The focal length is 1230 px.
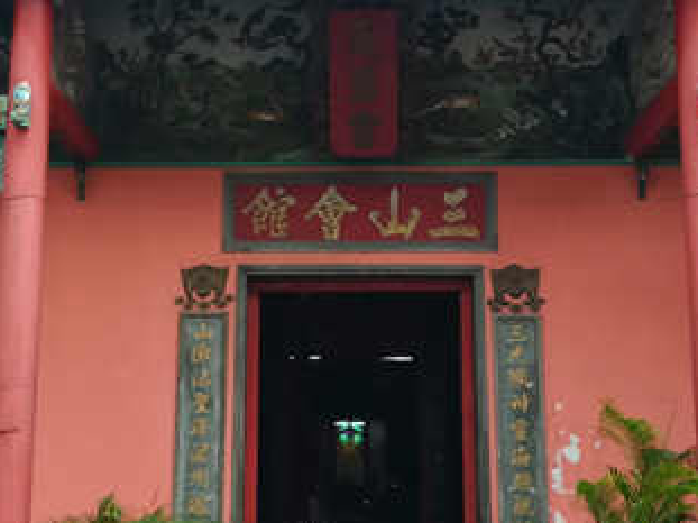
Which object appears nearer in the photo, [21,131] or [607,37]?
[21,131]

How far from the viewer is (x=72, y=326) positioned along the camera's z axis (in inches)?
352

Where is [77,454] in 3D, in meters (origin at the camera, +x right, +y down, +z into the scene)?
(-1.92, 1.35, 8.78)

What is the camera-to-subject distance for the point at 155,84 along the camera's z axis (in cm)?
911

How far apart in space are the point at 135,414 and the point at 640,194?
400 centimetres

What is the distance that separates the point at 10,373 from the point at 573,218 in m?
4.25

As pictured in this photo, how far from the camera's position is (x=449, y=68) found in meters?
9.09

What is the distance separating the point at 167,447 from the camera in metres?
8.77

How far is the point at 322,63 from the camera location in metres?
8.94

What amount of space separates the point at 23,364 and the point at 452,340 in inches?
247

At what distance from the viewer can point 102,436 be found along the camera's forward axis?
28.9ft

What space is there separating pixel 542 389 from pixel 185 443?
2.55m

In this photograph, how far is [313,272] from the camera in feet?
29.4

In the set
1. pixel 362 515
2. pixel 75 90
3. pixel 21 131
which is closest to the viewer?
pixel 21 131

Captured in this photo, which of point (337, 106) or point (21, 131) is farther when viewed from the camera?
point (337, 106)

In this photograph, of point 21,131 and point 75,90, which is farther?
point 75,90

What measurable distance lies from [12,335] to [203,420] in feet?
6.90

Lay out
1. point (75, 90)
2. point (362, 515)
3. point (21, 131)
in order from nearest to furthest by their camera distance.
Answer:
point (21, 131), point (75, 90), point (362, 515)

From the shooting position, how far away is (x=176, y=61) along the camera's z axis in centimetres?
908

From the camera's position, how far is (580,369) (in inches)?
351

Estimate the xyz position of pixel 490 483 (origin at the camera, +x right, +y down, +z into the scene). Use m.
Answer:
(0.99, 1.54, 8.76)

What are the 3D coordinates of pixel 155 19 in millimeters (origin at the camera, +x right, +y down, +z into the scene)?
(-1421, -1785, 8933)

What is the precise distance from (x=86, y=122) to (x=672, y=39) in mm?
4143
